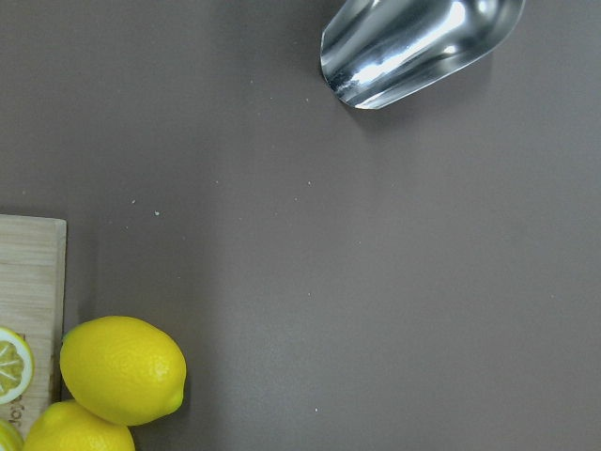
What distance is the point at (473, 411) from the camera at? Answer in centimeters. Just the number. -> 35.4
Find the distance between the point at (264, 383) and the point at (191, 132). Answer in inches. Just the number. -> 8.0
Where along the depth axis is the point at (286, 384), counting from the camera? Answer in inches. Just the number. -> 13.6
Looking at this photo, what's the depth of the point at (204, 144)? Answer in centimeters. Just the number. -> 33.0
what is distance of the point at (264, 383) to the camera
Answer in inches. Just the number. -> 13.6
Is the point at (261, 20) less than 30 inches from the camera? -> yes
